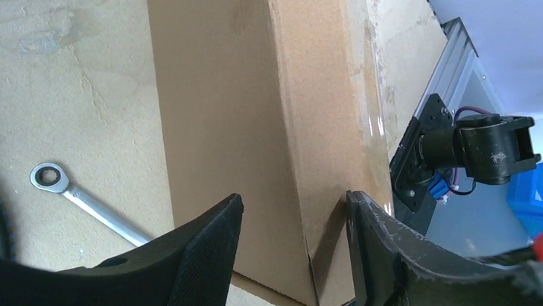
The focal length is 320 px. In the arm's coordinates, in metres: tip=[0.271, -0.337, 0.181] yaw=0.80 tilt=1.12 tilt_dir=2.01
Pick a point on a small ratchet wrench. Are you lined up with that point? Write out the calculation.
Small ratchet wrench: at (60, 186)
Where the gripper would land if it went straight down: (297, 196)
Error right in the picture ≈ -0.092 m
Error up in the picture ≈ 0.006 m
Picture right, in the arm's axes = (cos(yaw), sin(yaw)) = (cos(0.80), sin(0.80)) = (0.697, 0.717)
Picture up, in the arm's axes = (-sin(yaw), cos(yaw)) = (-0.717, 0.697)
Move = error right · picture right + error up · picture up = -0.092 · (0.697, 0.717) + 0.006 · (-0.717, 0.697) = (-0.068, -0.062) m
New position = tip + move = (0.271, -0.337) + (-0.068, -0.062) = (0.203, -0.399) m
Length of the move = √((-0.068)² + (-0.062)²) = 0.092 m
Lined up (within 0.02 m)? 0.092 ≥ 0.02, so no
